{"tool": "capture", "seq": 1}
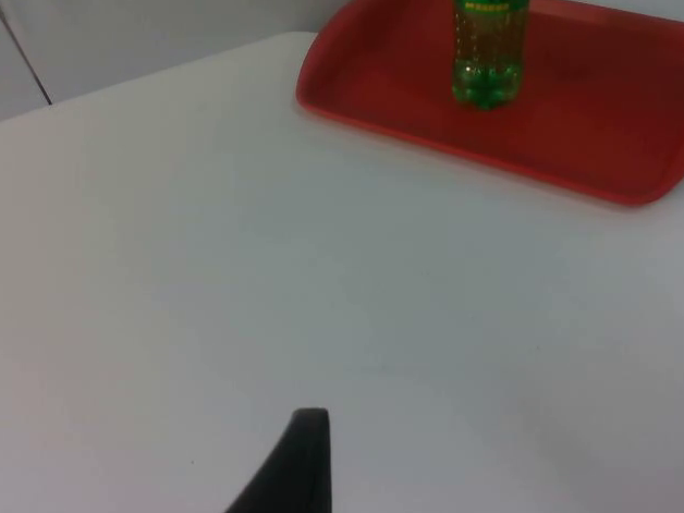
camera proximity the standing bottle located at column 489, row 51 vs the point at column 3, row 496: point at column 3, row 496
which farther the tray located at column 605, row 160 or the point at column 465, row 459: tray located at column 605, row 160
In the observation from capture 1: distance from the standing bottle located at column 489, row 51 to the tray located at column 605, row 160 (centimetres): 13
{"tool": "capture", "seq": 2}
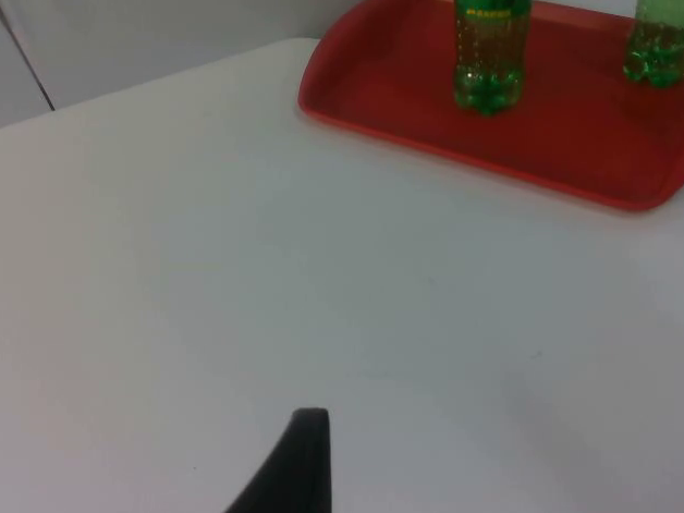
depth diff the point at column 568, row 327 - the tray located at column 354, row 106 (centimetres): -19
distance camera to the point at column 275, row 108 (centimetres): 67
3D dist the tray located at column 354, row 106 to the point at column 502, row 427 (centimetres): 36
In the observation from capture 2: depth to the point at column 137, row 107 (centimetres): 70
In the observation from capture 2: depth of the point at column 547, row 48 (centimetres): 68
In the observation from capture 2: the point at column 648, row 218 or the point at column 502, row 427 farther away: point at column 648, row 218
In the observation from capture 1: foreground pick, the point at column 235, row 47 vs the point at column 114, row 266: point at column 114, row 266
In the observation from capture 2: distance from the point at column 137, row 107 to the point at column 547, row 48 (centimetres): 42
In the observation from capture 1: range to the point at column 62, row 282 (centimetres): 54
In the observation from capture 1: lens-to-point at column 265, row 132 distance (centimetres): 64
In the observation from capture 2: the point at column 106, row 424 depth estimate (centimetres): 46
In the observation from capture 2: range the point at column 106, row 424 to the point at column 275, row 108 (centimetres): 35
